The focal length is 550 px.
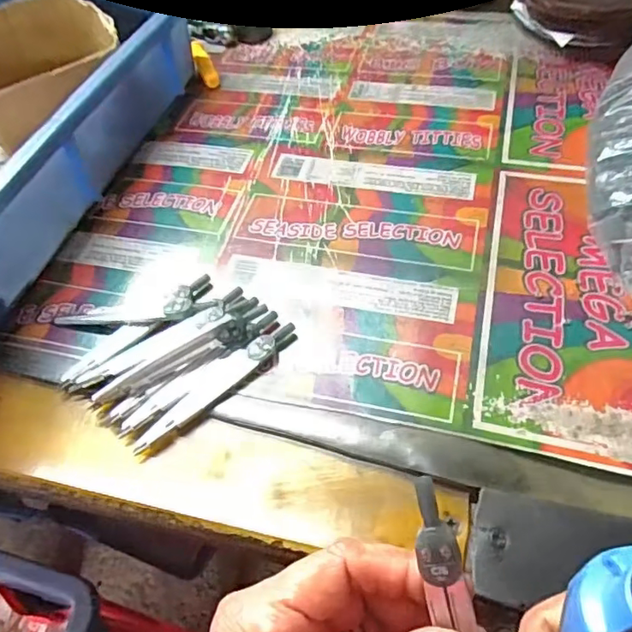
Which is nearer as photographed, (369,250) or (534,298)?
(534,298)

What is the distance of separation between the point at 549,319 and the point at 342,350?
0.12 m

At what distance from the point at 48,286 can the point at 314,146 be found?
0.23m

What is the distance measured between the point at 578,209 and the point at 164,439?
1.019 feet

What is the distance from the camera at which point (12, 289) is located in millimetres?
353

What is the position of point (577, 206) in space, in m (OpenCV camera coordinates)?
(0.182, -0.076, 0.383)

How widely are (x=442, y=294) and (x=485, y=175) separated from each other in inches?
4.75

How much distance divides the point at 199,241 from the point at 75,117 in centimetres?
11.4

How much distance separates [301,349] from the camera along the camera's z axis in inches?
13.05

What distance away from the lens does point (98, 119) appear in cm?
39.4

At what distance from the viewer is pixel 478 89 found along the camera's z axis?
479mm

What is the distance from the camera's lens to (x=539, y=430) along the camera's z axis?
0.937ft

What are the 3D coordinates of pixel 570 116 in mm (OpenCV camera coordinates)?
(208, -163, 449)

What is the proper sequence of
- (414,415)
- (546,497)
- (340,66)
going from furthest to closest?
(340,66), (414,415), (546,497)

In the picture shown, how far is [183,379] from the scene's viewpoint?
0.32m

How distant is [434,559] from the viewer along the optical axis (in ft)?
0.58

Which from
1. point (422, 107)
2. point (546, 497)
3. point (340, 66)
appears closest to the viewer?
point (546, 497)

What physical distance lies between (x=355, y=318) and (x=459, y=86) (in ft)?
0.88

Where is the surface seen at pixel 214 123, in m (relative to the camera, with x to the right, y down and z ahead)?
(-0.088, -0.167, 0.478)

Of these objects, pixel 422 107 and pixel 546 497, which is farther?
pixel 422 107

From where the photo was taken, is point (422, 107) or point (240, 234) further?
point (422, 107)

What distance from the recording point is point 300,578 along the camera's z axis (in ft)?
0.61

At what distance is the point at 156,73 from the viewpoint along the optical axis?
449 millimetres
